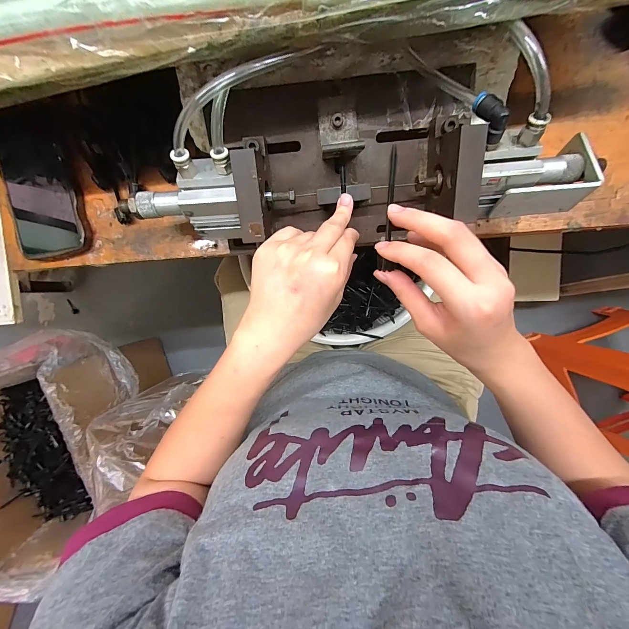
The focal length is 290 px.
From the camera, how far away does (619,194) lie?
32.1 centimetres

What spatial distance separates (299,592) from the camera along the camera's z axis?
14.4cm

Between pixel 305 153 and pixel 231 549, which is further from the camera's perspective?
pixel 305 153

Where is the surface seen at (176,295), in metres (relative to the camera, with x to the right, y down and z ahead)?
(-0.494, -0.068, 1.047)

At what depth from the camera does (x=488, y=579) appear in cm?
13.8

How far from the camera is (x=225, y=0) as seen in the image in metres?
0.178

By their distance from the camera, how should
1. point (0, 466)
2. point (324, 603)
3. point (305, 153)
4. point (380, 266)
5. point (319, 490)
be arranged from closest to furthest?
point (324, 603) < point (319, 490) < point (380, 266) < point (305, 153) < point (0, 466)

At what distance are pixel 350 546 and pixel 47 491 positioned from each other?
1.004 meters

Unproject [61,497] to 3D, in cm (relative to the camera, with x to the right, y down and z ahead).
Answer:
(-69.7, 50.4, 80.4)

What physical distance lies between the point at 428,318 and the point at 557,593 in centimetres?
15.5

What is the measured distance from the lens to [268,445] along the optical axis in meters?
0.217

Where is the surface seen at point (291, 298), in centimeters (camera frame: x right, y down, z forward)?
(-1.7, -1.1, 21.5)

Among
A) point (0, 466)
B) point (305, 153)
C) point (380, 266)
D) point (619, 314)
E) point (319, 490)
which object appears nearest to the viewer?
point (319, 490)

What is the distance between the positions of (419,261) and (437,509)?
147 millimetres

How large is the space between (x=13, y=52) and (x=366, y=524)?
37.6 centimetres

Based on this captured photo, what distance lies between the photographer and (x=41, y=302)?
3.478ft

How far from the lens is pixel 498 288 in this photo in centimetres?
18.5

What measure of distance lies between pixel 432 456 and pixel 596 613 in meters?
0.088

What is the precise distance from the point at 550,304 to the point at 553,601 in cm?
125.3

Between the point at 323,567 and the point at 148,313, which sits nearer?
the point at 323,567

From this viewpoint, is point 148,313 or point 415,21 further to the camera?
point 148,313

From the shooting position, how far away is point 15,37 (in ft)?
0.626

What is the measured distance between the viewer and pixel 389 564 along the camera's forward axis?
0.506ft
